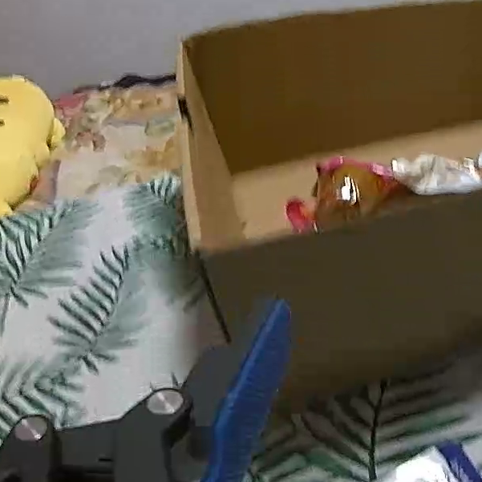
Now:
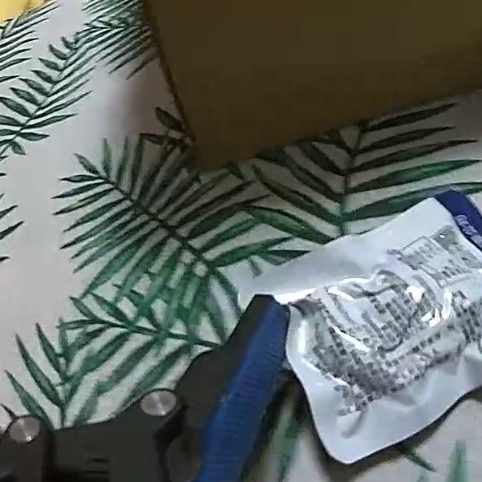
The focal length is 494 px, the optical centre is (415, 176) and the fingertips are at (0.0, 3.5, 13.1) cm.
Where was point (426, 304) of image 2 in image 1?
out of view
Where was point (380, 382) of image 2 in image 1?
out of view
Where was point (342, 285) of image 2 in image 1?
out of view
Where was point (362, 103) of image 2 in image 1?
[384, 360]
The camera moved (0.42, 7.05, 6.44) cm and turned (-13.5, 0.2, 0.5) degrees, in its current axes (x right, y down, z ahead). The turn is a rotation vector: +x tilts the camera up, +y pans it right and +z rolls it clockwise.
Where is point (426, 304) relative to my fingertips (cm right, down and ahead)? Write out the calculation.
Match in image 1: out of view, so can't triangulate
Depth by eye ≈ 13.5 cm
Right of the camera = (x − centre x) × depth ÷ focal length = (426 − 415) × 13.5 ÷ 494 = 0.3 cm
Down from the camera = (y − centre y) × depth ÷ focal length = (304 − 176) × 13.5 ÷ 494 = 3.5 cm
From the fingertips = (right, down, depth) − fingertips = (0.3, 3.5, 13.5) − (0.0, 3.5, 13.1) = (0.3, 0.0, 0.4) cm
Between the fingers? yes
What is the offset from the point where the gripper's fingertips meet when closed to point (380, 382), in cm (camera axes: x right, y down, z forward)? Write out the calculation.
Match in image 1: out of view, so can't triangulate
Depth by eye ≈ 12.1 cm
Right of the camera ≈ -0.9 cm
Down from the camera ≈ 5.4 cm
From the fingertips = (right, down, depth) − fingertips = (-0.9, 5.4, 12.1) − (0.0, 3.5, 13.1) = (-0.9, 1.9, -1.0) cm
Between the fingers? maybe
